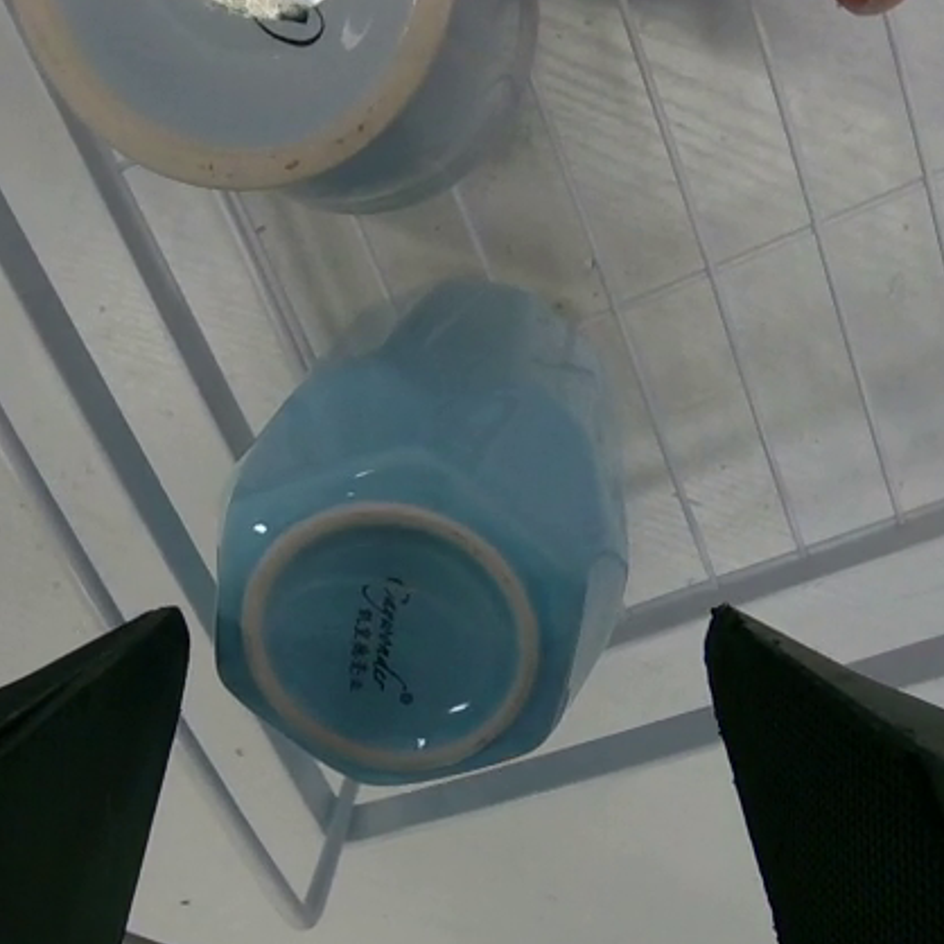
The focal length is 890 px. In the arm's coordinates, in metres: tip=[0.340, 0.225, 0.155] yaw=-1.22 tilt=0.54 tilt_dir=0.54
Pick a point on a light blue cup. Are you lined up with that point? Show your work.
Light blue cup: at (418, 547)
Spot straight below the gripper: (438, 588)
Offset right in the image ≈ -0.002 m
Offset up in the image ≈ 0.013 m
Image right, in the arm's axes = (cos(yaw), sin(yaw)) = (cos(-1.22), sin(-1.22)) = (0.344, -0.939)
Image up, in the arm's axes = (-sin(yaw), cos(yaw)) = (0.939, 0.344)
Move = offset right * image right + offset up * image up = -0.002 * (0.344, -0.939) + 0.013 * (0.939, 0.344) = (0.012, 0.006) m
Target = tip + move = (0.340, 0.225) + (0.012, 0.006) = (0.352, 0.231) m
Length of the move = sqrt(0.012^2 + 0.006^2) = 0.013 m
Lined up (within 0.02 m)? 0.013 < 0.02, so yes
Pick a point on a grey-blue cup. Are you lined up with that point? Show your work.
Grey-blue cup: at (274, 41)
Spot straight below the gripper: (438, 588)
Offset right in the image ≈ -0.024 m
Offset up in the image ≈ 0.085 m
Image right, in the arm's axes = (cos(yaw), sin(yaw)) = (cos(-1.22), sin(-1.22)) = (0.344, -0.939)
Image up, in the arm's axes = (-sin(yaw), cos(yaw)) = (0.939, 0.344)
Move = offset right * image right + offset up * image up = -0.024 * (0.344, -0.939) + 0.085 * (0.939, 0.344) = (0.072, 0.052) m
Target = tip + move = (0.340, 0.225) + (0.072, 0.052) = (0.412, 0.277) m
Length of the move = sqrt(0.072^2 + 0.052^2) = 0.089 m
Lined up (within 0.02 m)? 0.089 >= 0.02, so no
